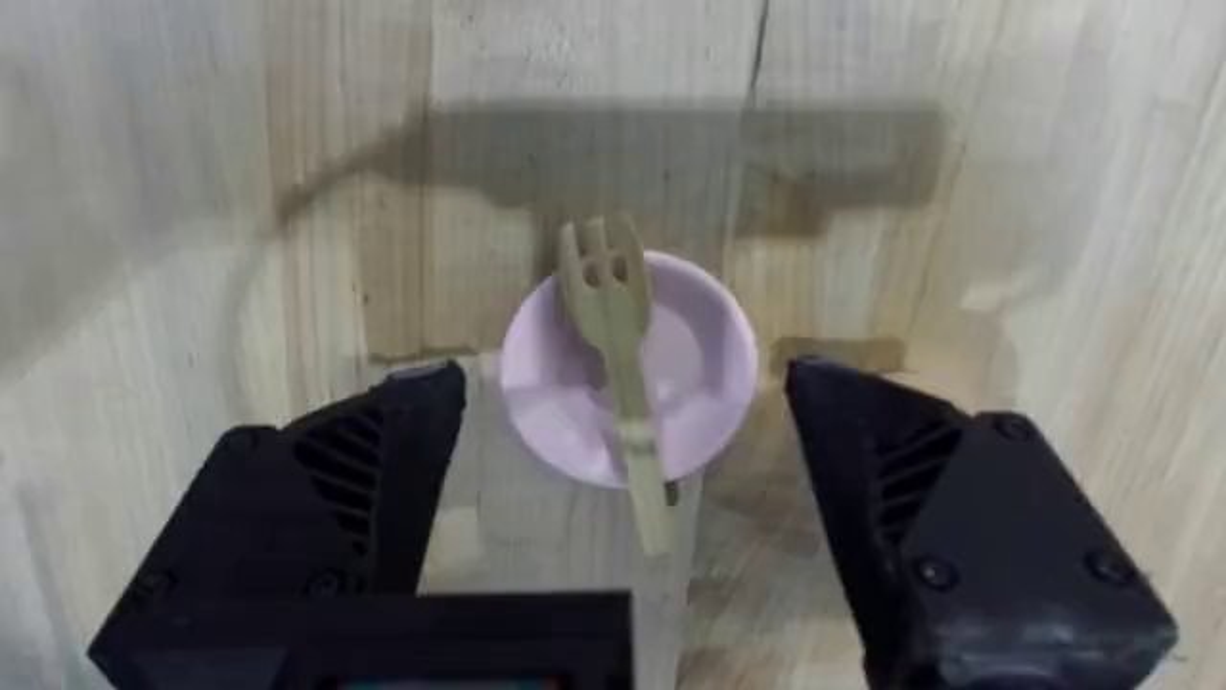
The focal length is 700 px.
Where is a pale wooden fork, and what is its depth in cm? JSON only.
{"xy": [602, 271], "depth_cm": 20.1}
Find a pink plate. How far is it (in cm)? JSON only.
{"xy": [700, 347], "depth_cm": 22.3}
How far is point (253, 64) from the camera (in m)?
0.19
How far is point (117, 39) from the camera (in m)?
0.19
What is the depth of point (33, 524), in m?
0.24
